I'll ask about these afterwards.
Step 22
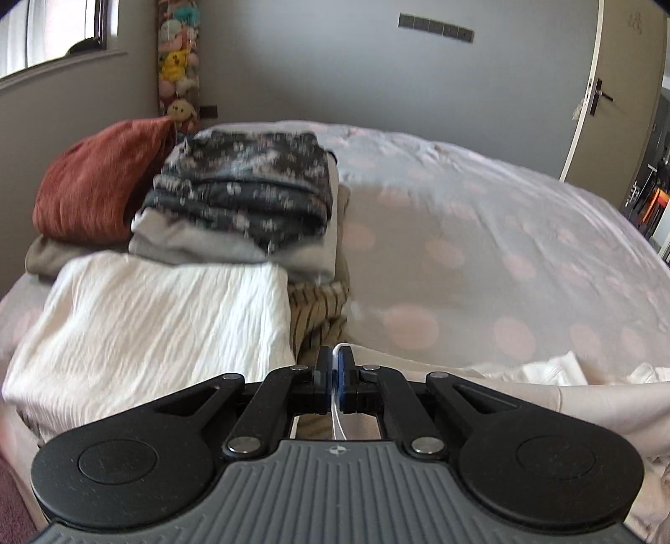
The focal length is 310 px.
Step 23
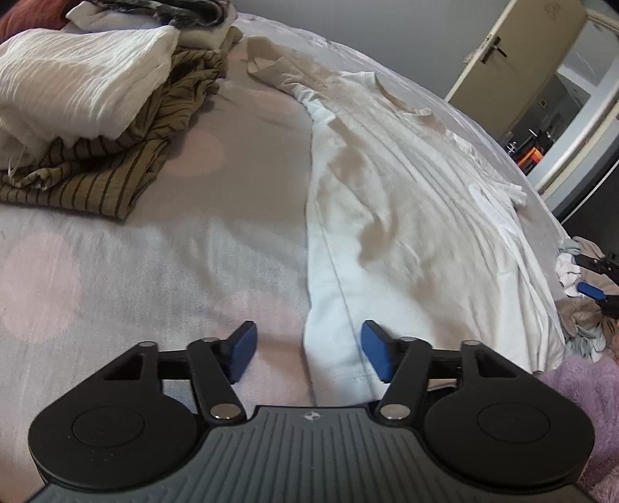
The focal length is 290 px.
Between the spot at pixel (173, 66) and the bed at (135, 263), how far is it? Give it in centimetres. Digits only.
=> 20.1
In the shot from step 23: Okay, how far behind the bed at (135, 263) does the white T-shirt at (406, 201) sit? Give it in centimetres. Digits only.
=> 16.7
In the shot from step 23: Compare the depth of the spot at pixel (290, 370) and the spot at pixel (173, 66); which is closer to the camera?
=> spot at pixel (290, 370)
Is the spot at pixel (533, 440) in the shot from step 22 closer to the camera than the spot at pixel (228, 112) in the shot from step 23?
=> Yes.
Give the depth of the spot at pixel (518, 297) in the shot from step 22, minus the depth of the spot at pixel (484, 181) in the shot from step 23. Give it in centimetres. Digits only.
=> -10.4
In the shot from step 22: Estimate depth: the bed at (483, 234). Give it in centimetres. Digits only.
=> 55.5
